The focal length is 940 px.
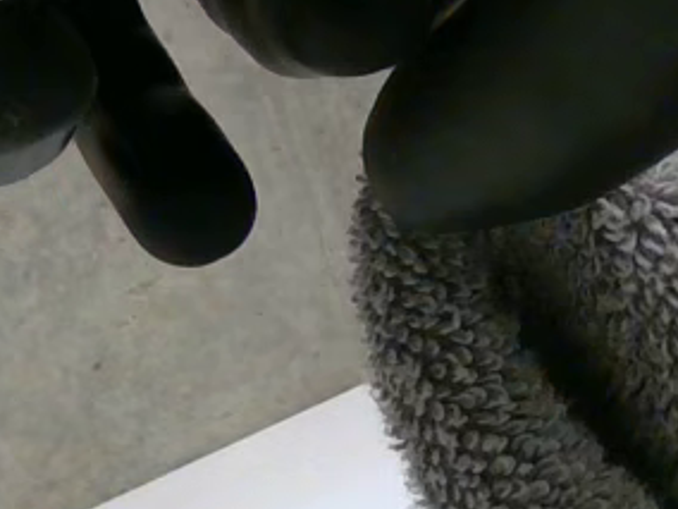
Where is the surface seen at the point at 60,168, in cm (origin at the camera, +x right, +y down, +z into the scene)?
(-20.4, -6.2, 68.5)

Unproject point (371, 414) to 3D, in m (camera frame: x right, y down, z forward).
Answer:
(0.024, 0.119, 0.693)

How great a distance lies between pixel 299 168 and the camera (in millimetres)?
743

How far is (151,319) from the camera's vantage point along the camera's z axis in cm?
71.5

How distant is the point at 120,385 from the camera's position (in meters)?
0.710

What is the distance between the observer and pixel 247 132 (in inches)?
28.66

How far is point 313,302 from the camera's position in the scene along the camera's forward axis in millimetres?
754

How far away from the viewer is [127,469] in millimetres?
715

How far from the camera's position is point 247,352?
739 mm

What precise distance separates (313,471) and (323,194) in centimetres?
23.1

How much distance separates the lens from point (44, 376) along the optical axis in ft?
2.272

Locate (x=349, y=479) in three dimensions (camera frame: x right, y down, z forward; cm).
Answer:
(0.7, 14.4, 59.6)

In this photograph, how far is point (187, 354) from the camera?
2.378 feet
